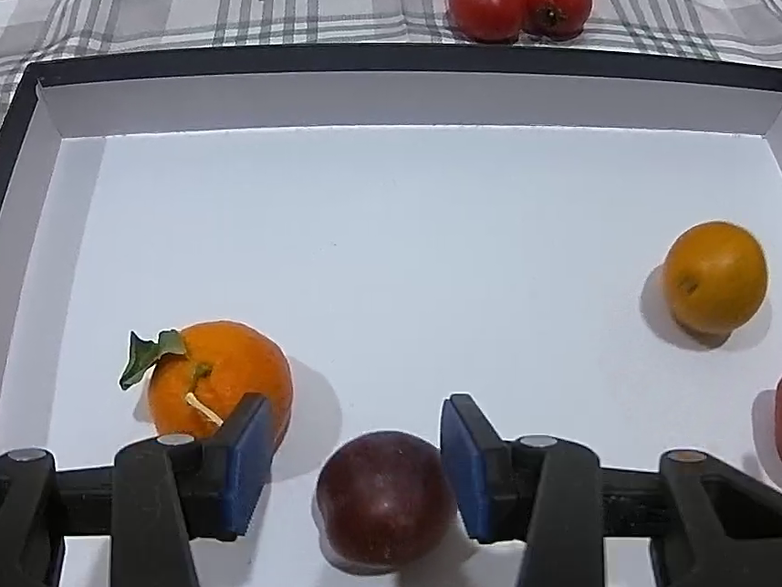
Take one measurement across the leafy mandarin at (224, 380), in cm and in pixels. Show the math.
Actual size ≈ 4.8 cm
Edge pixels: (124, 369), (292, 388)
Size in pixels = sqrt((292 - 124)^2 + (388 - 369)^2) = 169 px
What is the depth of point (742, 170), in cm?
26.5
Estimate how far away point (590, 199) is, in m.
0.26
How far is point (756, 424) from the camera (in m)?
0.20
